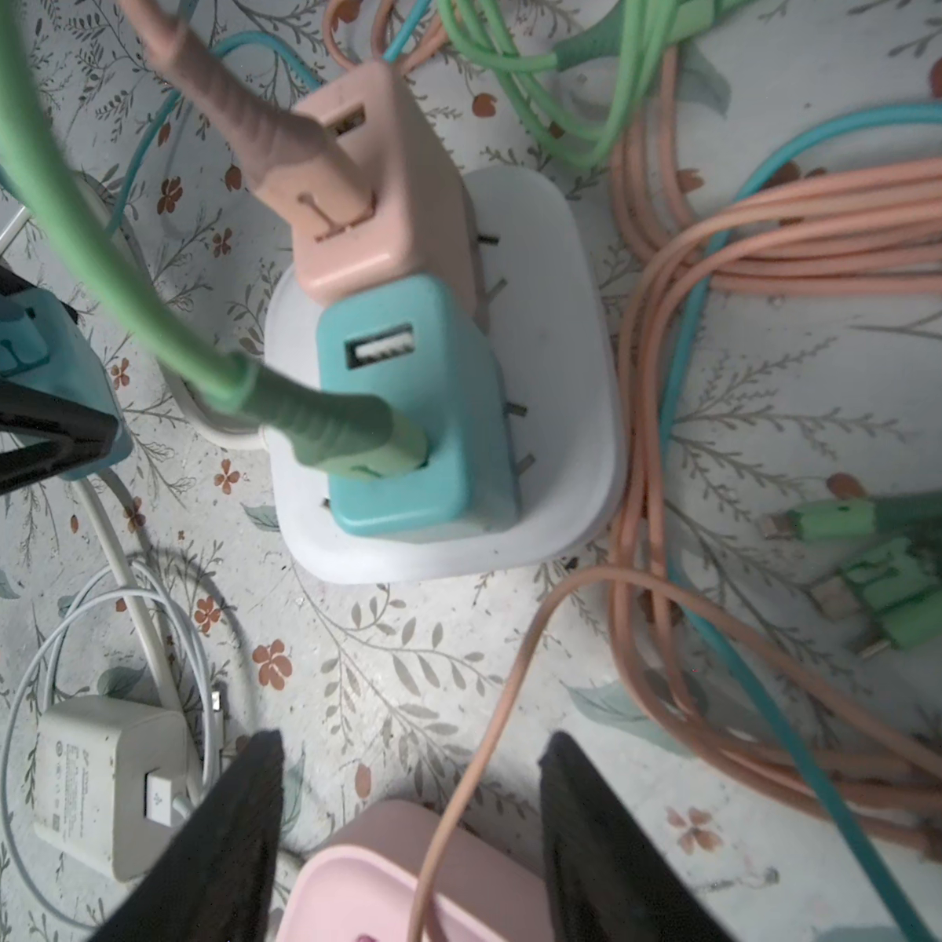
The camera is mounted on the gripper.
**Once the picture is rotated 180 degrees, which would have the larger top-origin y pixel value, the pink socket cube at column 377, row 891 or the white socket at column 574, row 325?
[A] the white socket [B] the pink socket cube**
[A]

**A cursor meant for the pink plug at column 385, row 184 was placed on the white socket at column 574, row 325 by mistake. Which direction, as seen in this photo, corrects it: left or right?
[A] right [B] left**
[B]

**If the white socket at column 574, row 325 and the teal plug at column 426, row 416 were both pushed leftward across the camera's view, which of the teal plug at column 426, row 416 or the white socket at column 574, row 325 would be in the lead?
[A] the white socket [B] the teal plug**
[B]

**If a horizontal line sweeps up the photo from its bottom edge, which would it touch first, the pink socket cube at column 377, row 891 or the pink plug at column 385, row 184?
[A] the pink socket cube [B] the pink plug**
[A]

